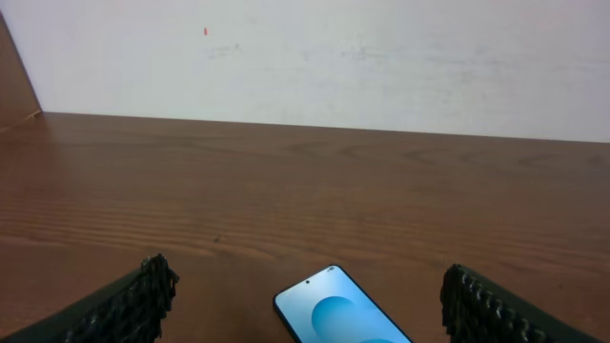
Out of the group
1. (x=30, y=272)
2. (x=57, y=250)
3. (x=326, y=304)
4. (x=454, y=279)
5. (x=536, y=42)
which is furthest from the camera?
(x=536, y=42)

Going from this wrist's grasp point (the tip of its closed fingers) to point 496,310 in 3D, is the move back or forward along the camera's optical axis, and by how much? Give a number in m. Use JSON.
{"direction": "back", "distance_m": 0.020}

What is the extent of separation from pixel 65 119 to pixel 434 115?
71.5 centimetres

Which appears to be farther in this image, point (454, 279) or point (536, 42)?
point (536, 42)

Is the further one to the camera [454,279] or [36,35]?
[36,35]

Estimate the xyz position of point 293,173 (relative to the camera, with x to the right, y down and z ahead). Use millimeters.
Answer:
(-22, 3, 462)

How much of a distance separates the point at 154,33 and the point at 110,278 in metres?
0.432

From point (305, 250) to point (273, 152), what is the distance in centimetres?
22.4

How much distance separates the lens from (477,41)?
53.2cm

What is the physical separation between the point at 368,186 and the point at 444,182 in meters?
0.119

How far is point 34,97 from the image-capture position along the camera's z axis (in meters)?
0.600

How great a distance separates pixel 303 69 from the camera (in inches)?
22.13

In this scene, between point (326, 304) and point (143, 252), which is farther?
point (143, 252)

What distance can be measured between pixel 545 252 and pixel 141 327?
1.340ft

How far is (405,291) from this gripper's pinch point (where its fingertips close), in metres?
0.231

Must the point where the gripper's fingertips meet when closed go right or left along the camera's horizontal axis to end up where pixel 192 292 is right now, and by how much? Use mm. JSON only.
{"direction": "left", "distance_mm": 104}

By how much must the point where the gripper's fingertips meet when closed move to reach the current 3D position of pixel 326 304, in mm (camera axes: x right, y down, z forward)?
(17, 80, 170)

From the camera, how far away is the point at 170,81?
58.0 cm

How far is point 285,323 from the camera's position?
0.828 feet

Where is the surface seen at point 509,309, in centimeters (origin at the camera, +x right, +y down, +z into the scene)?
(4.7, 3.2, 7.1)

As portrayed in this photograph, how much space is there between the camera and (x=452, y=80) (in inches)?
22.32

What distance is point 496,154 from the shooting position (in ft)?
1.798

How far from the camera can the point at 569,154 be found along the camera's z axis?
56.3 centimetres

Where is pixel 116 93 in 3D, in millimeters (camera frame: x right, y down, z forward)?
(-369, -151, 594)

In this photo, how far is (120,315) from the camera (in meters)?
0.078

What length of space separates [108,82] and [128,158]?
209 mm

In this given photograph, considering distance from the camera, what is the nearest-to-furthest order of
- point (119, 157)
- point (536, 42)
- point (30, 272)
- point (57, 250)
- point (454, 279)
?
point (454, 279), point (30, 272), point (57, 250), point (119, 157), point (536, 42)
